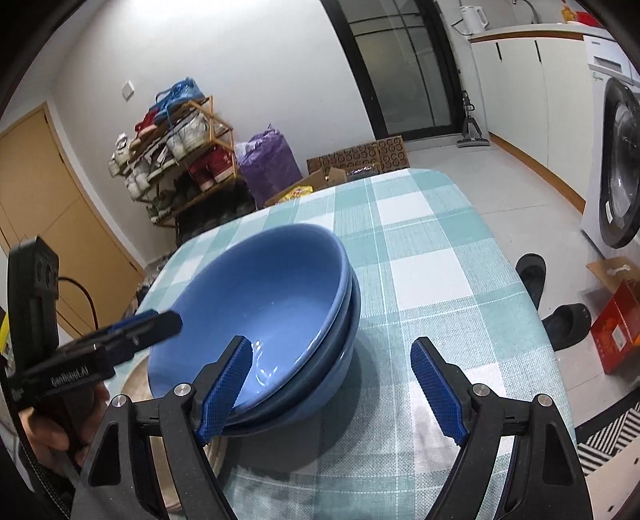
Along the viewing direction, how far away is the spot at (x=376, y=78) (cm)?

128.3

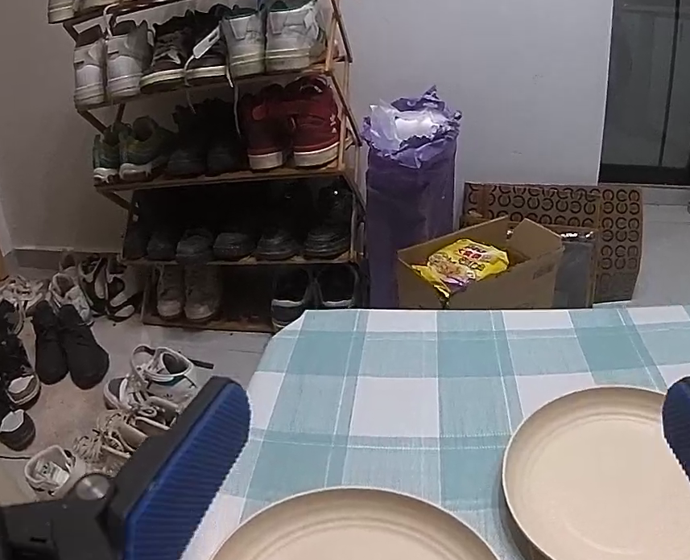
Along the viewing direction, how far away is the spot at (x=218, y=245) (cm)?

116.2

